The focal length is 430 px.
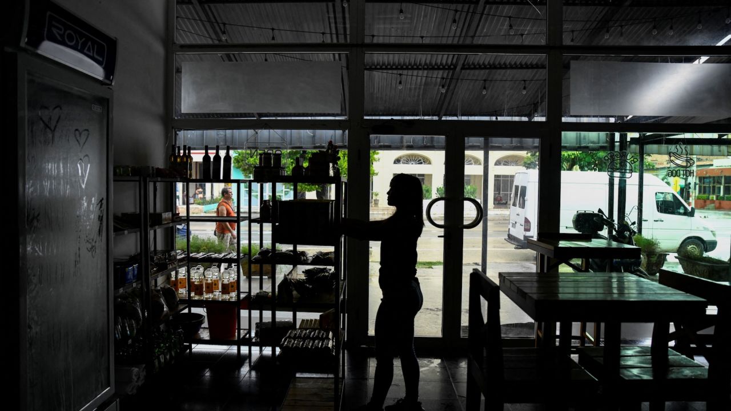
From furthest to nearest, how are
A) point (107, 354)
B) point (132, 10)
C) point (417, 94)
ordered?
point (417, 94) → point (132, 10) → point (107, 354)

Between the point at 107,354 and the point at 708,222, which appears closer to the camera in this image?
the point at 107,354

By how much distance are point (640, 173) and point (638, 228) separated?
1.85 ft

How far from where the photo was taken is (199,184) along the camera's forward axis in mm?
4379

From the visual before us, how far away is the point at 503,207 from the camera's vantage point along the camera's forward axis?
14.9 feet

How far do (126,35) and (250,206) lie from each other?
184 centimetres

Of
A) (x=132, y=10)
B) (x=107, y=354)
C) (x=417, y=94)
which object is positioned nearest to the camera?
(x=107, y=354)

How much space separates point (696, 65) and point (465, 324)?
353 cm

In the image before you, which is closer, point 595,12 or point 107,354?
point 107,354

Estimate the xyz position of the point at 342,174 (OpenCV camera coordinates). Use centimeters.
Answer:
(-24, -32, 453)

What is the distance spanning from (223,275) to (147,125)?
1.63 metres

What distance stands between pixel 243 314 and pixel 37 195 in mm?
3790

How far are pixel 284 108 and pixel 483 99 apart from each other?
2.10 m

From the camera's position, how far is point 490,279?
219 centimetres

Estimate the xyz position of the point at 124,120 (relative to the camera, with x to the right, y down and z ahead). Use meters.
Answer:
(-2.11, -0.75, 3.72)

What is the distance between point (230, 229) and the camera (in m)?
4.54

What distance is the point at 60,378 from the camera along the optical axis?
1.95 m

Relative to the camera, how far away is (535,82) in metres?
4.45

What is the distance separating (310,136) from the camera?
4477 mm

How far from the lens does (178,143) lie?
181 inches

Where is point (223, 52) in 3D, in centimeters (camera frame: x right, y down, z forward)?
(-150, -161, 450)

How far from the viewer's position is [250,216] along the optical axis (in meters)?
4.01
